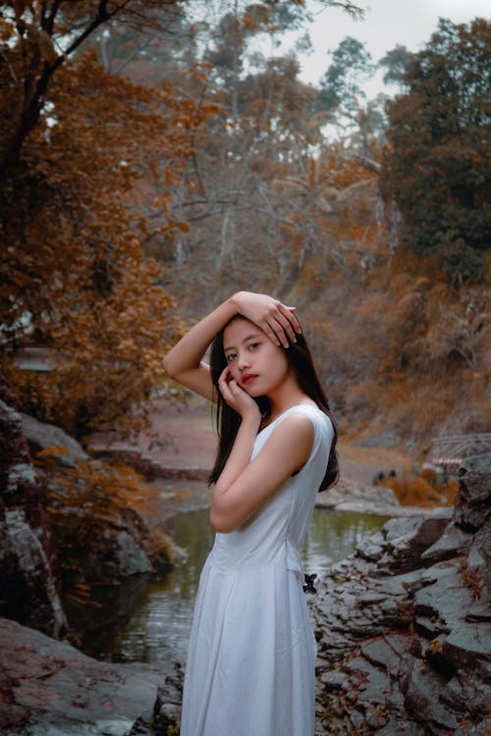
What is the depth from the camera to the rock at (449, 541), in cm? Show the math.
Opposite edges: (458, 528), (424, 565)
Physical span across the line of sight ≈ 26.8 cm
Span in the image = sqrt((458 - 424)^2 + (565 - 528)^2) = 50 px
Focal length ≈ 780 px
Distance from the camera = focal length * physical span / span in the image = 780 * 26.8 / 50 = 418.1 cm
